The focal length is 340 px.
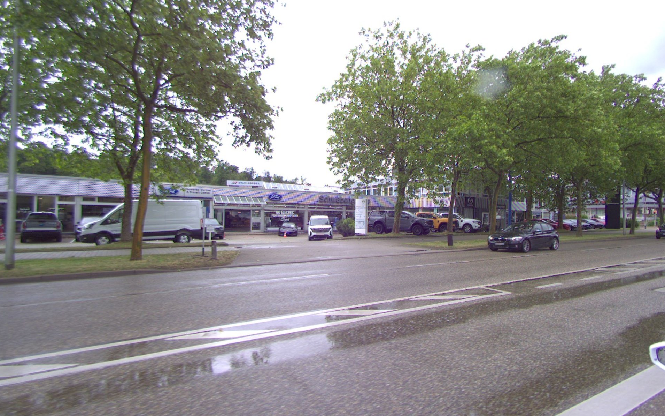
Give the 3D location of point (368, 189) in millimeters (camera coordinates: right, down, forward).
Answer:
(5520, -2693, 52024)

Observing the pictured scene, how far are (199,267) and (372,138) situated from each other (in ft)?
56.8

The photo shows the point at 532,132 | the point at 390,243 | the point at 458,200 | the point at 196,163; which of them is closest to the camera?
the point at 196,163

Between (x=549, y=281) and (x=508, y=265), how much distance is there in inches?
97.4

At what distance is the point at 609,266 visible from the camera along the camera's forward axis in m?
9.99

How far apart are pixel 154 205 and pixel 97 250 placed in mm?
5735

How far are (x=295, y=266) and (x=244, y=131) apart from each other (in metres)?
5.43

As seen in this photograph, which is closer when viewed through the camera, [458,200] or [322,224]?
[322,224]

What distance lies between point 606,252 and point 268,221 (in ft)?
93.8

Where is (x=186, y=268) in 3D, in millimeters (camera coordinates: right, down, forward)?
(-4313, 1722, 10154)

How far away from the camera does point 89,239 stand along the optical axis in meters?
17.0

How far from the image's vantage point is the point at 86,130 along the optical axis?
14.7 m

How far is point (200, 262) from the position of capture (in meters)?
10.9

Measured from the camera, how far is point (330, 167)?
70.4 feet

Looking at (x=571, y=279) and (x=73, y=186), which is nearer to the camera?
(x=571, y=279)

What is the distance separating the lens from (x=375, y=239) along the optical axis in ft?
67.4

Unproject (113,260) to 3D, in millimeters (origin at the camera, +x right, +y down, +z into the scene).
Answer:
(-6665, 1536, 10461)

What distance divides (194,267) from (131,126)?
983cm

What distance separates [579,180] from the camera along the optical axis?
35163 millimetres

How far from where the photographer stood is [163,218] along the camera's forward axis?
18.7 m

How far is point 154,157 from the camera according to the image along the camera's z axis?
15296 millimetres

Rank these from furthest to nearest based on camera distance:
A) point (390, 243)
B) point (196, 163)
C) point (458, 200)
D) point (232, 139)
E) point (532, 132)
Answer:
point (458, 200)
point (532, 132)
point (390, 243)
point (196, 163)
point (232, 139)

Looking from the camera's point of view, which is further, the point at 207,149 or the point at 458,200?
the point at 458,200
